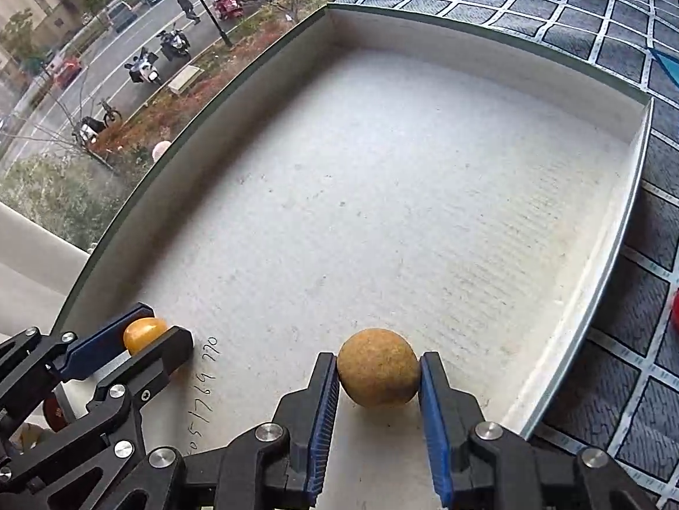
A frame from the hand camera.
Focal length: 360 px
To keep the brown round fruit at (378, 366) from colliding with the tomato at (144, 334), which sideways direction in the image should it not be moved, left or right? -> left
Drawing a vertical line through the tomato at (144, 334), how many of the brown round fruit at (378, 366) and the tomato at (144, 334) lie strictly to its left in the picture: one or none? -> none
